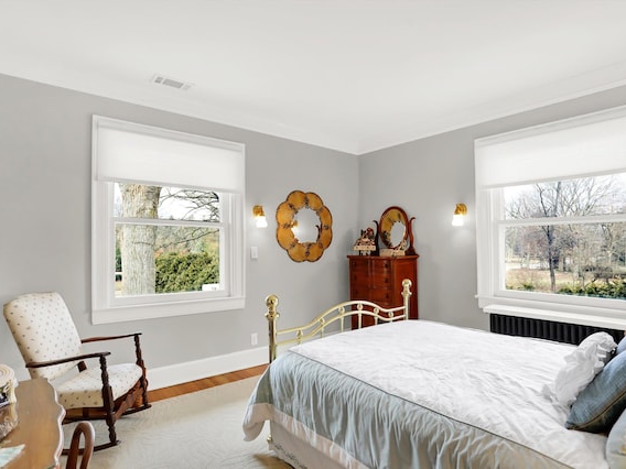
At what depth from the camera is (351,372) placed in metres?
1.95

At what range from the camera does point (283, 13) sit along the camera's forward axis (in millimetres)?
2318

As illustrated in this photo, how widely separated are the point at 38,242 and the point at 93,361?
1.04m

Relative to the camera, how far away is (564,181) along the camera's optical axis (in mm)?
3459

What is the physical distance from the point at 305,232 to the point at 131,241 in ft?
6.38

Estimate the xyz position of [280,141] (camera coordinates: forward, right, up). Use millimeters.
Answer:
(4441, -375, 1076)

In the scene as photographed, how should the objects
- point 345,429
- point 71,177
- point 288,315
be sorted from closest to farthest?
point 345,429 < point 71,177 < point 288,315

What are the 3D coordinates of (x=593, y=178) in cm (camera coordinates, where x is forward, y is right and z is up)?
(334, 243, 48)

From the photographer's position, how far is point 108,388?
2.47 meters

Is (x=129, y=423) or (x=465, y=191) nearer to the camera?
(x=129, y=423)

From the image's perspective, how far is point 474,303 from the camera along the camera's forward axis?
156 inches

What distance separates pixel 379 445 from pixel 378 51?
2.51 meters

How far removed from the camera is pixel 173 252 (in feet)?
12.4

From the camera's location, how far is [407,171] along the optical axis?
4.59 metres

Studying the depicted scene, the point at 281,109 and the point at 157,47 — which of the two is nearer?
the point at 157,47

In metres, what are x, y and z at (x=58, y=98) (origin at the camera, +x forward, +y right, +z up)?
(3.07, -2.03, 1.09)

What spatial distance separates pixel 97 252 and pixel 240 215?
1403 millimetres

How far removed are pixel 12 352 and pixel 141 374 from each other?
96 cm

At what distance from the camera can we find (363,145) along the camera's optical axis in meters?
5.12

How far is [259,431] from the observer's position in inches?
91.1

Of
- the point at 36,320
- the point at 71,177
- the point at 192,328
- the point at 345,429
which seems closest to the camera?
the point at 345,429

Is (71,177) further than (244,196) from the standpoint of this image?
No

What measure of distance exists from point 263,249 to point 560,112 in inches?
123
